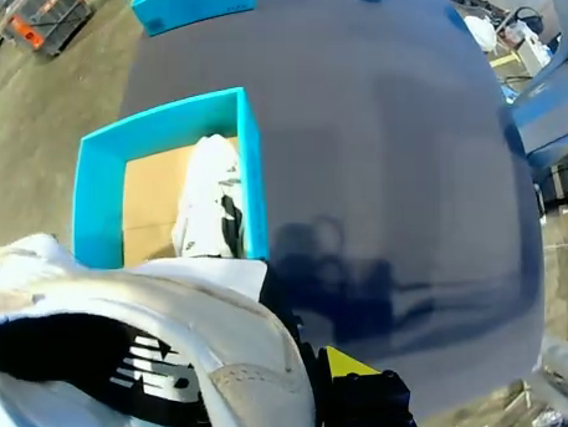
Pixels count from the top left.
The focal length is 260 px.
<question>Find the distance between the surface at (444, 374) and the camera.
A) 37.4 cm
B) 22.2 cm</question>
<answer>A) 37.4 cm</answer>
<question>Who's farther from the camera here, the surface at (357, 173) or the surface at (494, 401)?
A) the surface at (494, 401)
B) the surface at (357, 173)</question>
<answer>A) the surface at (494, 401)</answer>
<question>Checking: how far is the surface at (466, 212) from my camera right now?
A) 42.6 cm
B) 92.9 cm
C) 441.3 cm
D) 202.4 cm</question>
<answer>A) 42.6 cm</answer>
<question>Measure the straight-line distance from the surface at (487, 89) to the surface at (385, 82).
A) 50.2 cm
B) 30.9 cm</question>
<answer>B) 30.9 cm</answer>
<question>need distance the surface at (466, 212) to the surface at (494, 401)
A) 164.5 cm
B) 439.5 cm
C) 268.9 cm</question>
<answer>A) 164.5 cm</answer>
